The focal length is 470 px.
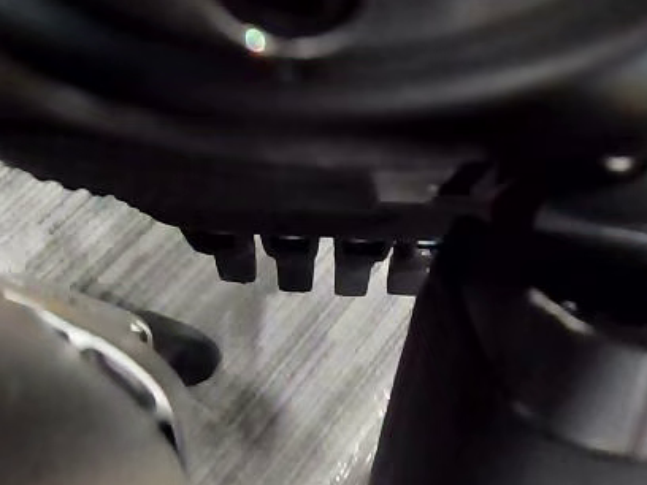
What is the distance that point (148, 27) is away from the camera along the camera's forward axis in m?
0.05

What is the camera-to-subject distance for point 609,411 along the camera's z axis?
44 mm

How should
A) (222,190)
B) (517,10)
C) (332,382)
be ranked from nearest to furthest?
(517,10) → (222,190) → (332,382)

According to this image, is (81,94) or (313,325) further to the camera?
(313,325)

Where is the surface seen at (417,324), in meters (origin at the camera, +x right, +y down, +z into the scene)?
(0.013, 0.011, 0.063)

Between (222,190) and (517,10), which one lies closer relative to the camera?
(517,10)

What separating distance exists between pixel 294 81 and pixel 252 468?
56.0cm

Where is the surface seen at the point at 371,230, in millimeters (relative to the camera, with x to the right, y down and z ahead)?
(8, -2, 81)

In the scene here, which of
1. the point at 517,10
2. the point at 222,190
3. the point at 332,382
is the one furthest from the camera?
the point at 332,382

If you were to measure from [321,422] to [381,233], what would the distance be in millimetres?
530

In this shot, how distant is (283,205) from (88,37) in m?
0.03

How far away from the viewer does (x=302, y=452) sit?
547mm

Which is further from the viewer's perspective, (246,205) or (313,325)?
(313,325)

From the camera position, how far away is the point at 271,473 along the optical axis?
533mm

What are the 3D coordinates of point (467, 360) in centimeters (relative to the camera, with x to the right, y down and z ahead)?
(1.7, 1.4, 5.3)

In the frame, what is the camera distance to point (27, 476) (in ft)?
0.24

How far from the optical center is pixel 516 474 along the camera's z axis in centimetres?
4.8

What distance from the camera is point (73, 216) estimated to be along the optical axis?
0.56 m

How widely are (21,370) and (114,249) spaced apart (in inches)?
19.80

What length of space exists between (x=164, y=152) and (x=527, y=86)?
4.1 centimetres

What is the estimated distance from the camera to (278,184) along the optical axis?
2.52 inches

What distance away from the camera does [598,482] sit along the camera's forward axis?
1.77 inches
